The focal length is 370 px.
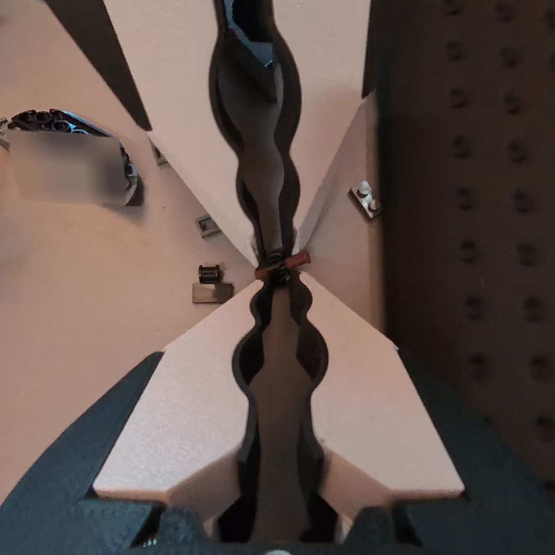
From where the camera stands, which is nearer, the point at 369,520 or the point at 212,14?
the point at 369,520

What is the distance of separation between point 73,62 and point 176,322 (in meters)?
0.125

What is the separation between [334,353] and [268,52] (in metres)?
0.153

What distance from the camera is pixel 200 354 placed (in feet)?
0.301

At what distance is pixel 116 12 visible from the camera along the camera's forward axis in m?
0.094

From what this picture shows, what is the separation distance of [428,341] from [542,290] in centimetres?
4.9

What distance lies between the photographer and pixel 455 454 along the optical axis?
6.5 centimetres

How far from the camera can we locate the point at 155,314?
5.88 inches

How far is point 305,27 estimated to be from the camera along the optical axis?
10.1 cm

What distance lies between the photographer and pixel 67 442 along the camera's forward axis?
0.068 metres

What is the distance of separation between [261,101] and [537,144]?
118 mm

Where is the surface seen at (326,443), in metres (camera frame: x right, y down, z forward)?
(0.009, 0.032, 0.067)

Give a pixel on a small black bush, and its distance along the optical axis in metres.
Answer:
(276,265), 0.150 metres

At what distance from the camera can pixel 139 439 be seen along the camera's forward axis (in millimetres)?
69

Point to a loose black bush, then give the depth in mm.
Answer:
(209, 272), 149 mm

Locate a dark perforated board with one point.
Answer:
(508, 257)

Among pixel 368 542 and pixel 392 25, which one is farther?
pixel 392 25

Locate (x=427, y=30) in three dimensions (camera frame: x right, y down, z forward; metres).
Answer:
(0.063, -0.101, 0.168)

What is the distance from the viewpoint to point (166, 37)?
0.098m

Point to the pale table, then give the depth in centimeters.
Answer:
(67, 334), 14.5 centimeters
